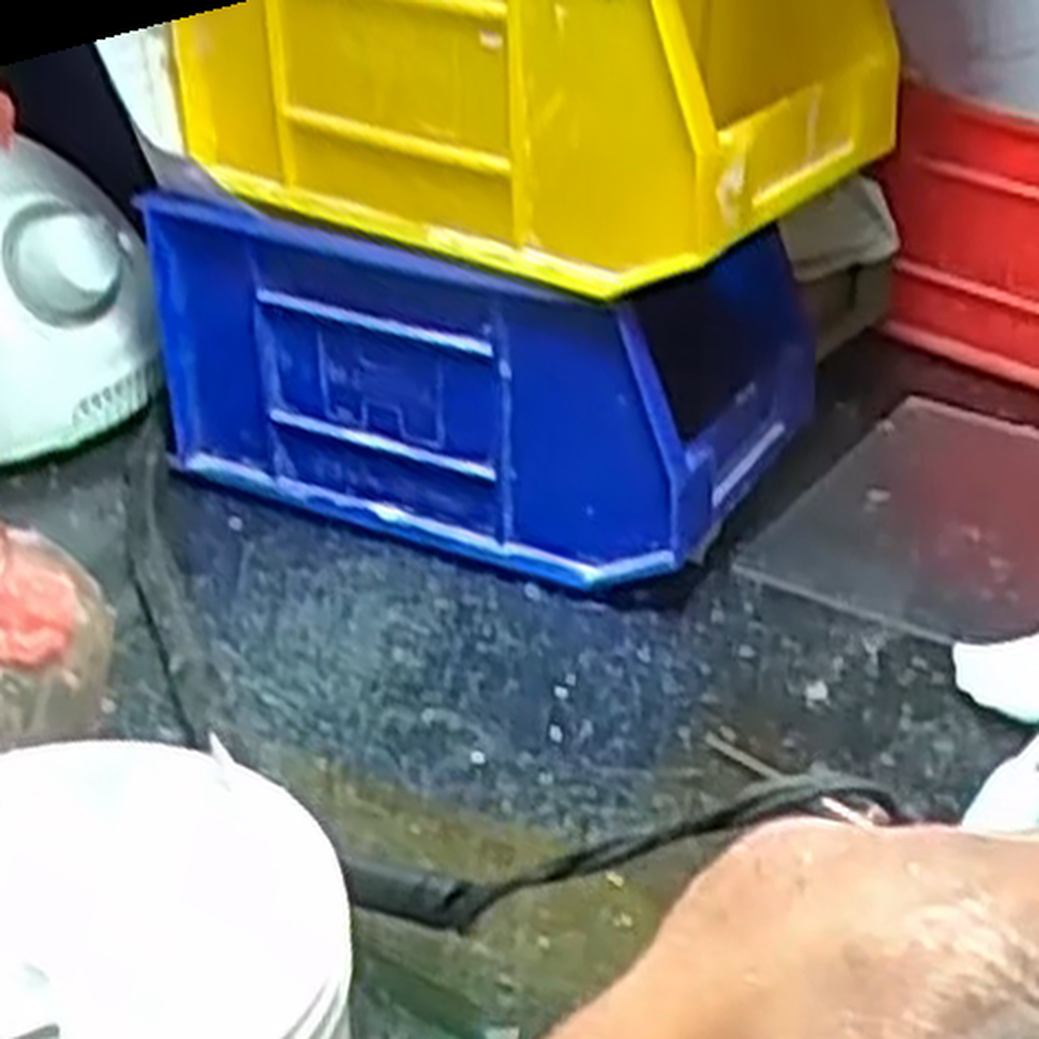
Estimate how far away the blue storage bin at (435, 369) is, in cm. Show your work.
Edge pixels: (161, 360), (815, 403)
Real span: about 19.2 cm
Span in the image = sqrt((815 - 161)^2 + (403 - 360)^2) = 655 px
Focal length: about 1760 px
Distance from the camera = focal length * real span / span in the image = 1760 * 19.2 / 655 = 51.6 cm
